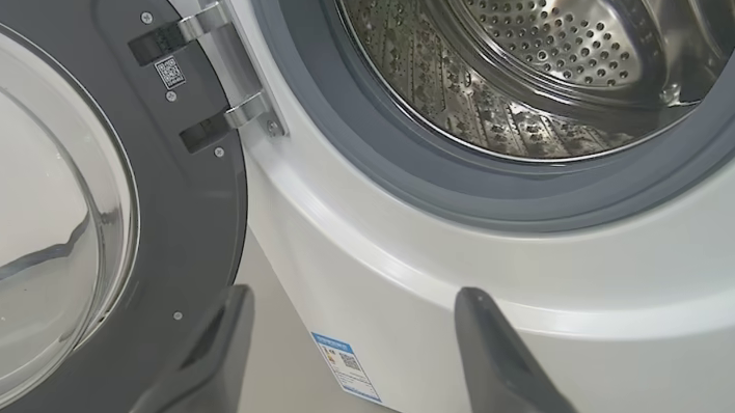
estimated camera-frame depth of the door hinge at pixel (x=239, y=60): 39 cm
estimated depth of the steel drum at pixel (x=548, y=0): 55 cm
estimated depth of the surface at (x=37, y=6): 32 cm
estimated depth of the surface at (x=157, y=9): 35 cm
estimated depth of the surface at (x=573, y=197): 31 cm
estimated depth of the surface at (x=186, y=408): 7 cm
